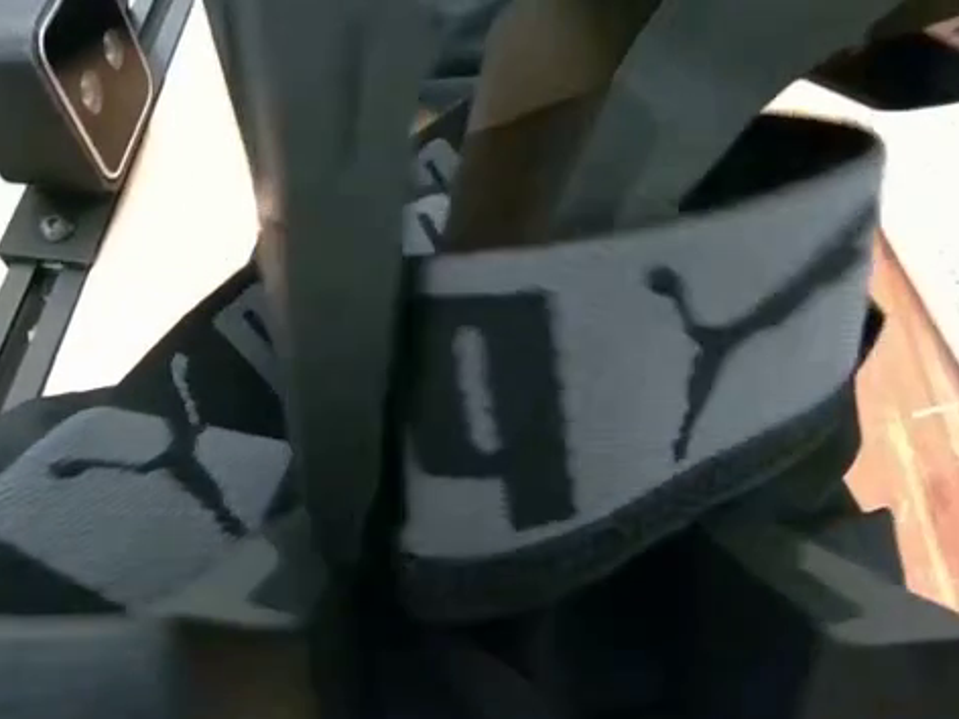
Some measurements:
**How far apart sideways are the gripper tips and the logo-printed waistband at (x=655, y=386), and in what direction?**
right by 0.9 cm

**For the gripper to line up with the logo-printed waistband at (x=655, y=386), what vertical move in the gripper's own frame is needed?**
up by 3.1 cm

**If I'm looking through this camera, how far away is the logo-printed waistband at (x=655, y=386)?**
approx. 6.5 cm

